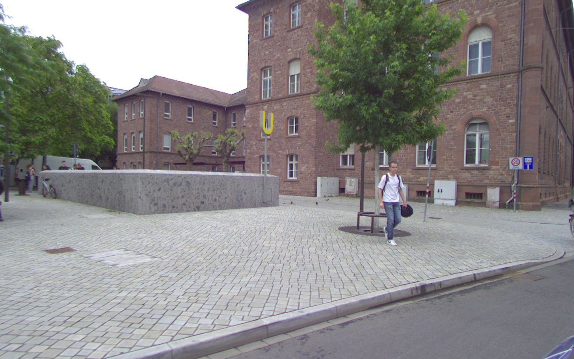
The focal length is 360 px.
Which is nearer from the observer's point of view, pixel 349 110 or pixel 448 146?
pixel 349 110

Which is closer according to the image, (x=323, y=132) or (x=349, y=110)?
(x=349, y=110)

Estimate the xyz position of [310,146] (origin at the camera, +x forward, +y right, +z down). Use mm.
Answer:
(25673, 1606, -2232)

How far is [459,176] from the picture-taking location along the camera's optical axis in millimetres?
22304

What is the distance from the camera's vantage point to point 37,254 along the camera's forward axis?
670cm

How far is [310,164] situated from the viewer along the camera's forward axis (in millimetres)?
25660

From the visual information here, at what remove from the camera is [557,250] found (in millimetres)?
8702

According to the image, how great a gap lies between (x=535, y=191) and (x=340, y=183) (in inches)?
453

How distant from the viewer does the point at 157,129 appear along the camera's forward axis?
45985mm

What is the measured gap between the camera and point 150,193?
41.1 ft

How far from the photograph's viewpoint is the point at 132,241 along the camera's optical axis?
8143mm

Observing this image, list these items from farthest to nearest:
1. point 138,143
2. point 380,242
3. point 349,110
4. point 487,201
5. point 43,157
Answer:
point 138,143, point 43,157, point 487,201, point 349,110, point 380,242

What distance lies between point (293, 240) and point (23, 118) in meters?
21.5

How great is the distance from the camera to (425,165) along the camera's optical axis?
23821 millimetres

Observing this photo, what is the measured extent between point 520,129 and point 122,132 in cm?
4603

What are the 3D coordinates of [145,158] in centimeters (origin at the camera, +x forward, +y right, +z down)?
(4549, -1832, -261)

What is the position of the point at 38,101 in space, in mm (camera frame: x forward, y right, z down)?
(25420, -18322, -5522)

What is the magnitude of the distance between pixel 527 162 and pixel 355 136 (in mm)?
13190

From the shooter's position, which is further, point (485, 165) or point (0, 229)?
point (485, 165)

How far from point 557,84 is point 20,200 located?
39340 mm

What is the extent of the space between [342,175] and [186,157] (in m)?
21.1

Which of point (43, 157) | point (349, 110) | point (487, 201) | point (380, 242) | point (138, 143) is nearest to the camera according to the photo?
point (380, 242)

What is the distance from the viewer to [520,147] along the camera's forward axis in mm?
20391
